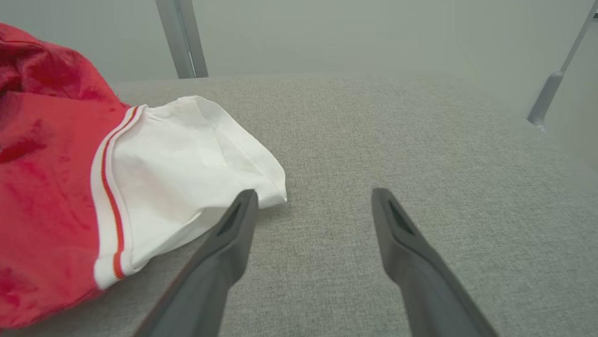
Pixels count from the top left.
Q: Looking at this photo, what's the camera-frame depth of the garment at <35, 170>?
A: 181 millimetres
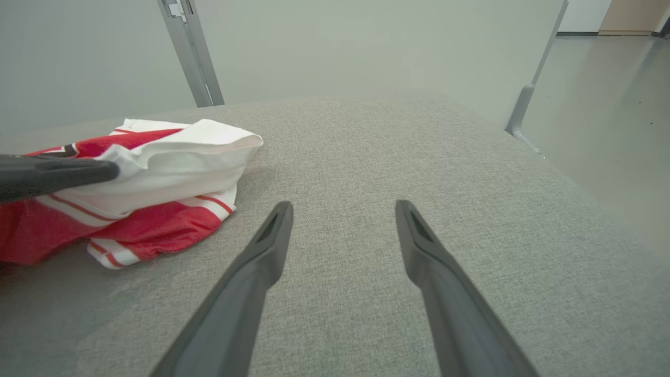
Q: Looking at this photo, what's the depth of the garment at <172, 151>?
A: 171 millimetres
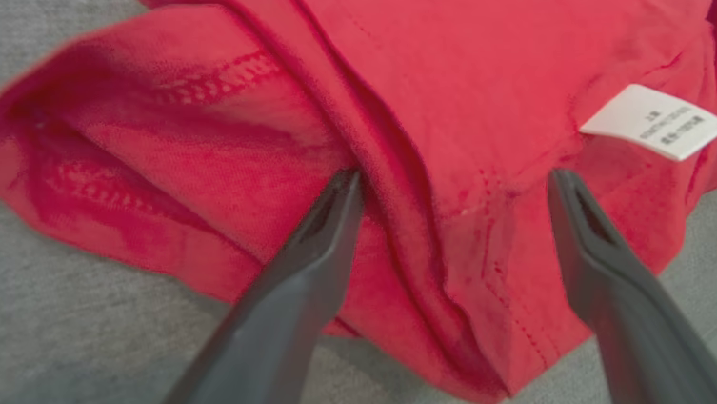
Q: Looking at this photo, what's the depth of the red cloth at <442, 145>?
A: 102 millimetres
